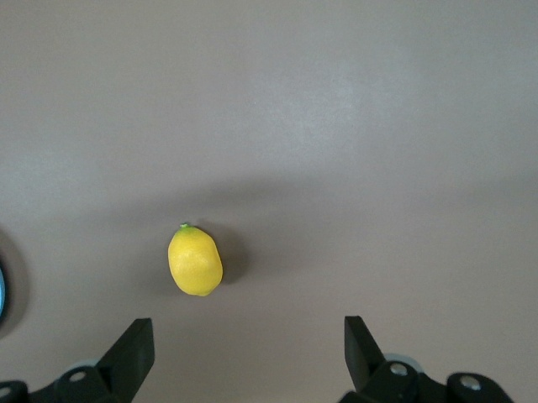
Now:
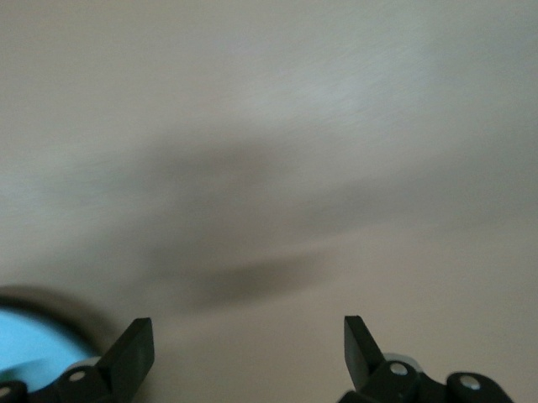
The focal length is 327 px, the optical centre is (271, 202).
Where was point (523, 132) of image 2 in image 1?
[258, 138]
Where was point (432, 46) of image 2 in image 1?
[204, 87]
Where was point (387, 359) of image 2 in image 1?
on the gripper
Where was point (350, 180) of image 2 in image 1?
[161, 159]
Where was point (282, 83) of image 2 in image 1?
[122, 100]
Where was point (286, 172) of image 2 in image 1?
[124, 151]
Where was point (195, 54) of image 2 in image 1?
[74, 80]
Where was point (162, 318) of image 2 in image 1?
[47, 237]
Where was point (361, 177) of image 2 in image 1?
[167, 157]
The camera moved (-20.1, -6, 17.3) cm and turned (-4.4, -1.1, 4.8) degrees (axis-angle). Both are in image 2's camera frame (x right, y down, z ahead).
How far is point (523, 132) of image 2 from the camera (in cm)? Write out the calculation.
Match in image 1: (258, 138)
Lens distortion: small
Without the rotation = (258, 138) rotated by (4.4, 1.1, -4.8) degrees = (258, 113)
Parallax in x = 258 - 523 = -265 px
Pixels from centre = 258 - 271 = -13 px
Depth = (focal length · move right - pixels from centre · move ahead) / parallax = (327 · (-20.1) - (-13) · 17.3) / (-265) = (-6572.7 - (-224.9)) / (-265) = -6347.8 / (-265) = 24.0 cm
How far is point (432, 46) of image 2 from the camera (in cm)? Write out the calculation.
Match in image 1: (204, 87)
Lens distortion: small
Without the rotation = (204, 87) rotated by (4.4, 1.1, -4.8) degrees = (198, 65)
Parallax in x = 198 - 432 = -234 px
Pixels from centre = 198 - 271 = -73 px
Depth = (focal length · move right - pixels from centre · move ahead) / parallax = (327 · (-20.1) - (-73) · 17.3) / (-234) = (-6572.7 - (-1262.9)) / (-234) = -5309.8 / (-234) = 22.7 cm
